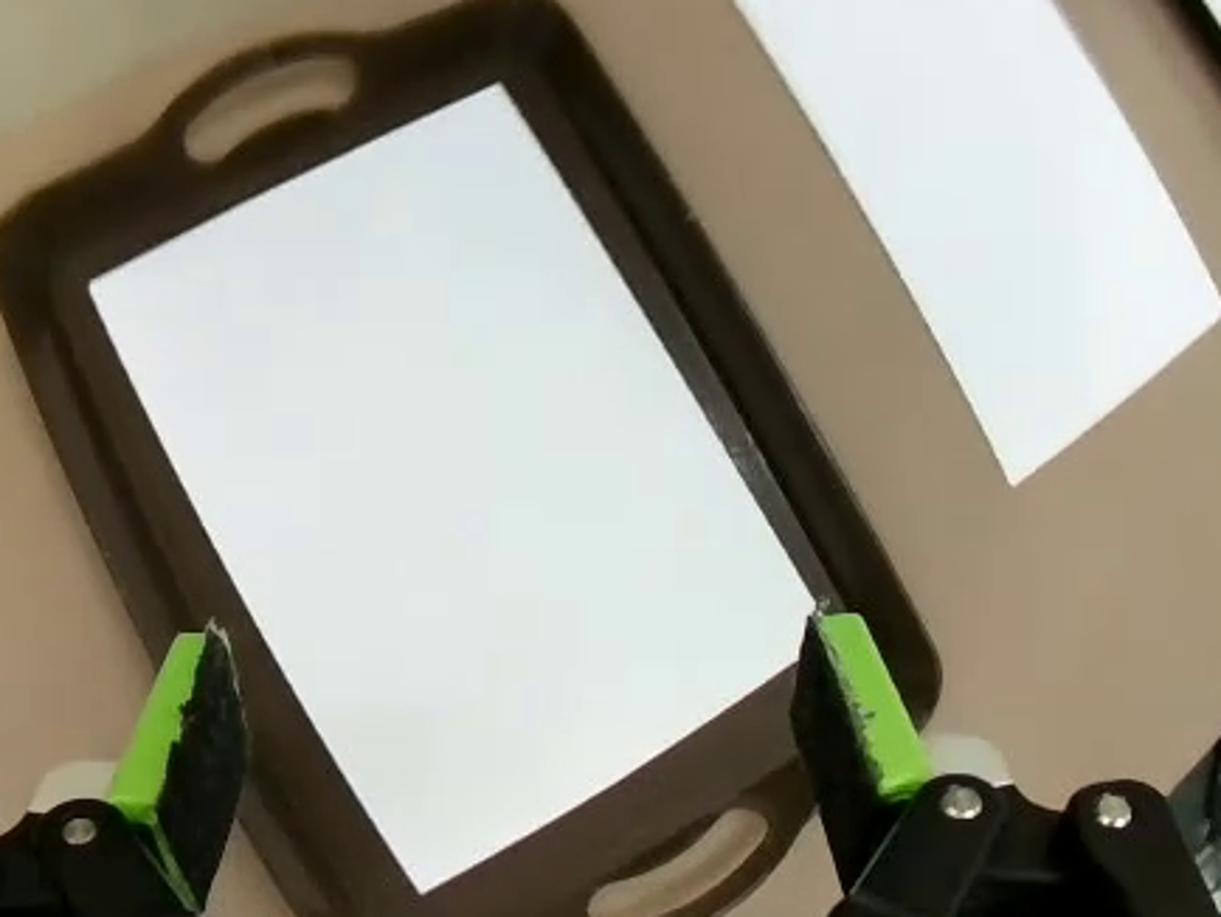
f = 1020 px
Can you estimate how wide the white sheet near (x=504, y=561) actually is in centimetres? Answer: 21.1
